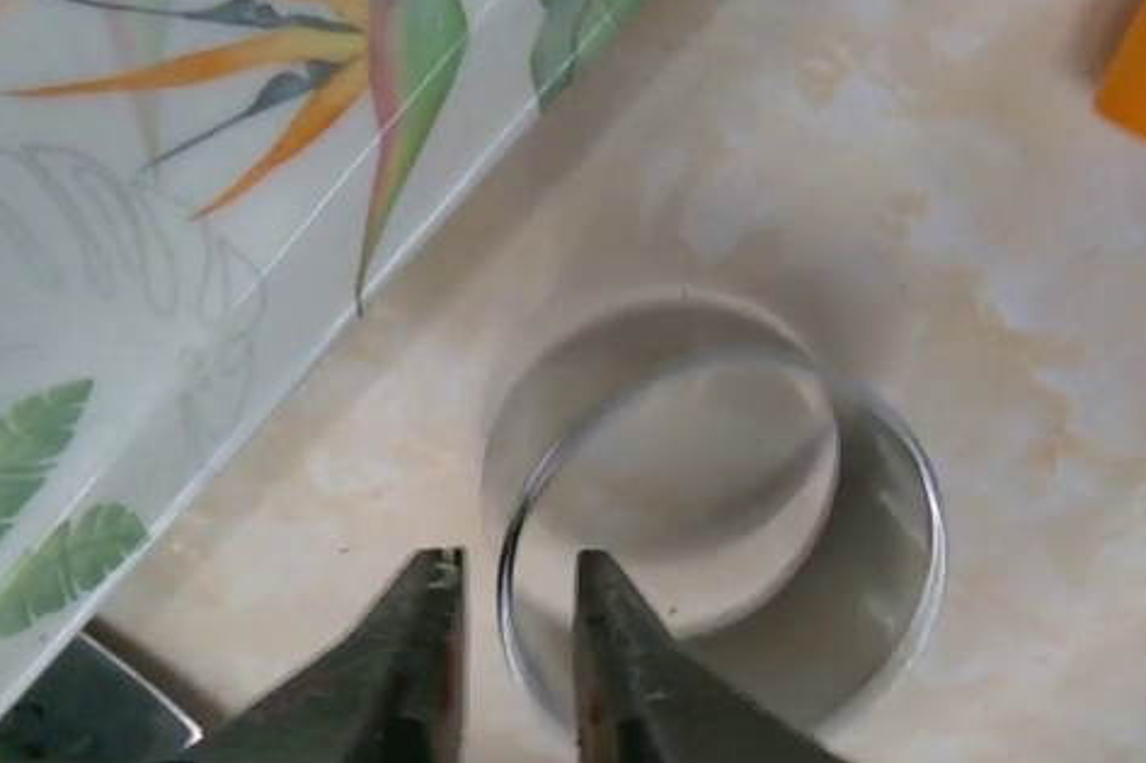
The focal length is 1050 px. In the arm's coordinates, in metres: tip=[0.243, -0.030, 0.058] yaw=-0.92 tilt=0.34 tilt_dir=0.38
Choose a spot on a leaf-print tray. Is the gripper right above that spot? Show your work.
Leaf-print tray: at (10, 115)
Going straight down, the gripper lands at: (496, 420)
Gap right in the picture: about -0.070 m
Gap up in the picture: about 0.056 m
Picture right, in the arm's axes = (cos(yaw), sin(yaw)) = (cos(-0.92), sin(-0.92)) = (0.606, -0.796)
Picture up, in the arm's axes = (-sin(yaw), cos(yaw)) = (0.796, 0.606)
Move = gap right * picture right + gap up * picture up = -0.070 * (0.606, -0.796) + 0.056 * (0.796, 0.606) = (0.002, 0.090) m
New position = tip + move = (0.243, -0.030) + (0.002, 0.090) = (0.245, 0.060) m
Distance to move = sqrt(0.002^2 + 0.090^2) = 0.090 m
Lined up (within 0.02 m)? 0.090 >= 0.02, so no
